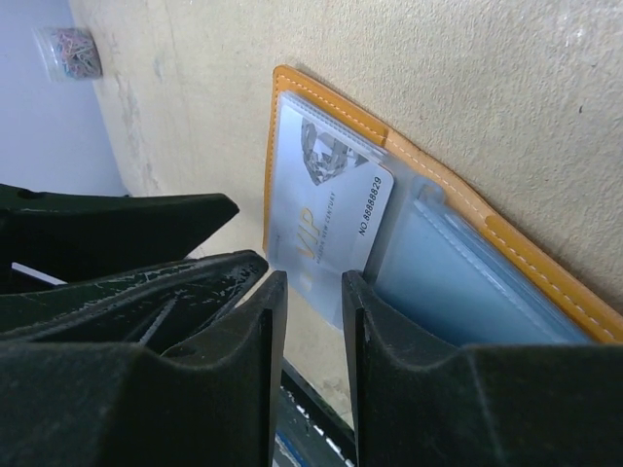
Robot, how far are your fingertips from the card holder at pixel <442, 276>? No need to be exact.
0.06 meters

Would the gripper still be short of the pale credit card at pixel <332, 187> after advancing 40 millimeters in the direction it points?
no

